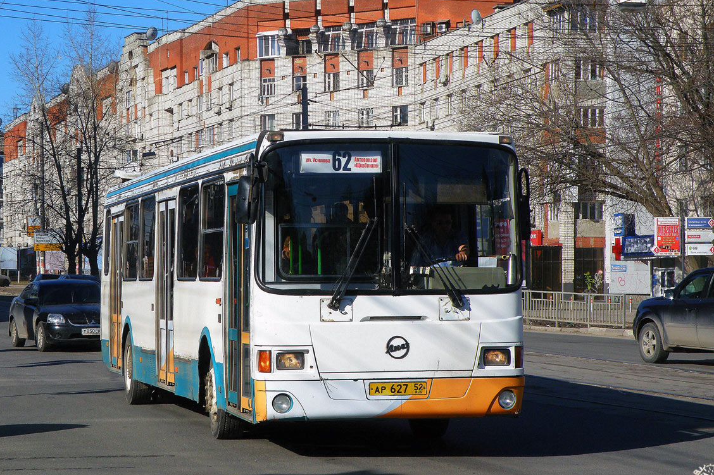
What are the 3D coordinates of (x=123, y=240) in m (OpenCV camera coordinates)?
(-3.11, 0.04, 13.63)

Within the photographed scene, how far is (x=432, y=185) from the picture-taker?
27.6 feet

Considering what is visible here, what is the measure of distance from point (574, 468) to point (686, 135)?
2264 centimetres

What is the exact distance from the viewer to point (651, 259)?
43.1m

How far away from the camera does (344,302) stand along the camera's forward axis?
26.4ft

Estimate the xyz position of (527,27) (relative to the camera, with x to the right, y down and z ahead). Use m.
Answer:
(8.31, -10.24, 49.78)

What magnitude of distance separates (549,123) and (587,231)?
2413 cm

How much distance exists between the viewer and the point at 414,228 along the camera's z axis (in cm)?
823

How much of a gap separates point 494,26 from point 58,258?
102 feet

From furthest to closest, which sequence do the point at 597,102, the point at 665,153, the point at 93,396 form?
1. the point at 597,102
2. the point at 665,153
3. the point at 93,396

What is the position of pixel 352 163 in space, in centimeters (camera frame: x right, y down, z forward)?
(-3, -60, 828)

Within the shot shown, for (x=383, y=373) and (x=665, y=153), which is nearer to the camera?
(x=383, y=373)

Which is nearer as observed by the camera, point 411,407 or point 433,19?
point 411,407

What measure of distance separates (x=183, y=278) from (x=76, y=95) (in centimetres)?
4640

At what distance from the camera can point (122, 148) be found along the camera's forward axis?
54.7m

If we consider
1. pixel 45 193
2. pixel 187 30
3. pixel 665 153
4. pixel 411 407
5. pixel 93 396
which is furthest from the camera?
pixel 187 30

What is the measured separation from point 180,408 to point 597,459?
225 inches

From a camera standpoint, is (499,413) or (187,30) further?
(187,30)

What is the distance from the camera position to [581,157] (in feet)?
103

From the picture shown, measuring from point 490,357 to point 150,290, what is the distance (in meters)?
5.05

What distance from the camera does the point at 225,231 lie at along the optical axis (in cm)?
918

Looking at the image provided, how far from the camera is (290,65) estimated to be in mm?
68158

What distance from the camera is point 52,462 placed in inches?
330
